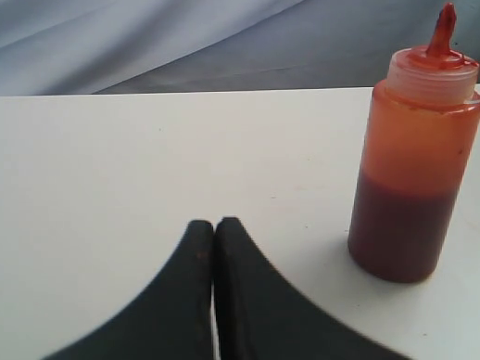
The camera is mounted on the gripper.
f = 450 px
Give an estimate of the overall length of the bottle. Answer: about 20.3 cm
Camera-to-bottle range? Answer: about 29.3 cm
